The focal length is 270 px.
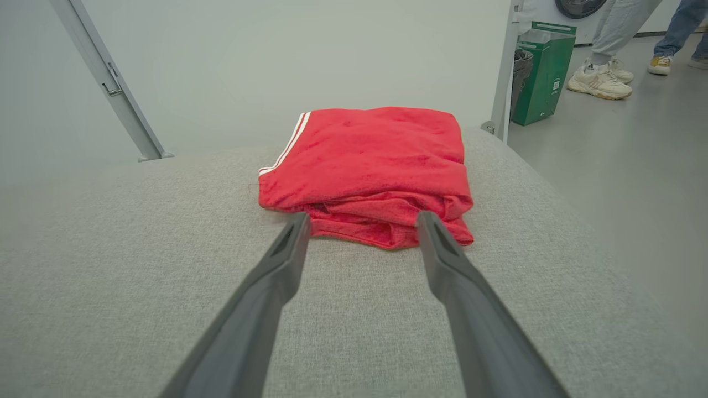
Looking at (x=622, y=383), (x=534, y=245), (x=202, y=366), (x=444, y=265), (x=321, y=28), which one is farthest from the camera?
(x=321, y=28)

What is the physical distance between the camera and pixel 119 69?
2.133 ft

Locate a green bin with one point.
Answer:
(542,72)

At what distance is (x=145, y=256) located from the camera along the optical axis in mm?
252

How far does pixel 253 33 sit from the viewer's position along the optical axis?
23.36 inches

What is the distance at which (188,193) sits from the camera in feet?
1.069

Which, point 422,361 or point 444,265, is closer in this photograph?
point 444,265

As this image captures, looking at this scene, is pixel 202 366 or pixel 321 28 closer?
pixel 202 366

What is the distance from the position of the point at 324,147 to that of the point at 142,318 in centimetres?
20.7

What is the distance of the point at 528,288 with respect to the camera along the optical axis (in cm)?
19.8

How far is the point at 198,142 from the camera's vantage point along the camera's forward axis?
0.763 m

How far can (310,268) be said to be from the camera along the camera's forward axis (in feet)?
0.737

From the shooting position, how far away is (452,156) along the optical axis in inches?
10.52

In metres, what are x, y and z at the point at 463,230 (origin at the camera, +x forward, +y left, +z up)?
(0.218, -0.087, -0.027)

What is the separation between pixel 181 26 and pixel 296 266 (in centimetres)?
74.1

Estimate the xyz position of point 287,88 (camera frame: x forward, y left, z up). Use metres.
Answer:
(0.665, 0.160, 0.264)

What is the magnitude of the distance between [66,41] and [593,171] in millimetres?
1729

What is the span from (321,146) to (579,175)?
1238mm
